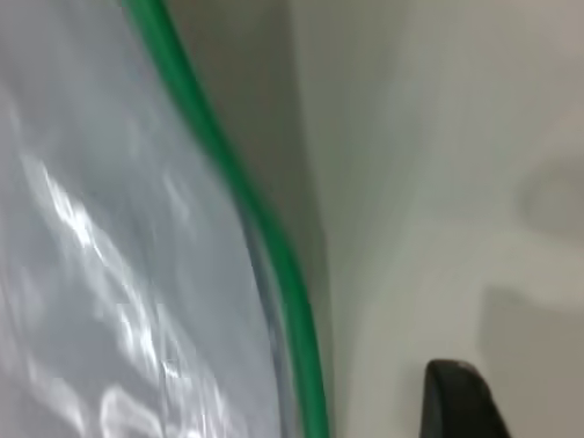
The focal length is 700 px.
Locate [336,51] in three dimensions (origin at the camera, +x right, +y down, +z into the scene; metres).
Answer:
(0.015, -0.058, 0.243)

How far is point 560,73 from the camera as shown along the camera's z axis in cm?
22.5

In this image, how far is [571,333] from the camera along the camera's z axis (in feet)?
0.747

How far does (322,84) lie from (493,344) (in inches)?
4.09

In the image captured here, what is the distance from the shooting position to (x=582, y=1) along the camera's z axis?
0.222 meters

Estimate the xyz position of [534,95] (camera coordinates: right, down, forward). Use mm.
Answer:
(76, -39, 228)

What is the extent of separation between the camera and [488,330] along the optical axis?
234mm

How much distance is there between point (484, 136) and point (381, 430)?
104mm

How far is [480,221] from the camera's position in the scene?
23.3 centimetres

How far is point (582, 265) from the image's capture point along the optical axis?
0.226 metres

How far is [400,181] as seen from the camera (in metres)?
0.239

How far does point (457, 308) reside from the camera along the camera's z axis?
0.774 feet

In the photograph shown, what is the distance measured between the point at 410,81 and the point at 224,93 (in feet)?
0.217

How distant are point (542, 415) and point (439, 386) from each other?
0.134 meters

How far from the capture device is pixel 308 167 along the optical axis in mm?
247

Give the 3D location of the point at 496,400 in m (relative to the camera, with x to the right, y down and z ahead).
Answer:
(0.066, 0.059, 0.233)

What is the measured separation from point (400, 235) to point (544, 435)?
7.7 centimetres

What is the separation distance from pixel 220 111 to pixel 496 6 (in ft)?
0.323
